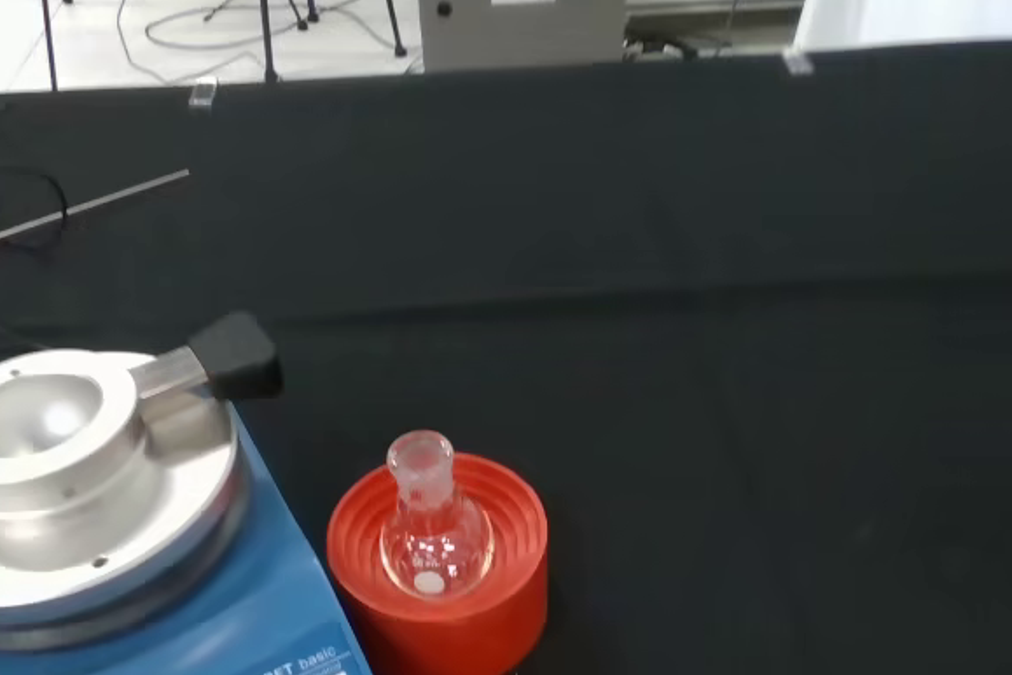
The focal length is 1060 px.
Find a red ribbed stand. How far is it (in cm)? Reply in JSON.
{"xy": [455, 644], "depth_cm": 43.0}
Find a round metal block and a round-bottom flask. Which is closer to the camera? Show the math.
Round metal block: pixel (62, 474), depth ≈ 39.3 cm
Round-bottom flask: pixel (432, 527), depth ≈ 43.7 cm
Compare the depths: 39.3 < 43.7
Closer to the camera: round metal block
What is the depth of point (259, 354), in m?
0.439
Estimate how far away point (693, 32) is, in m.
2.580
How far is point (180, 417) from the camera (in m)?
0.443
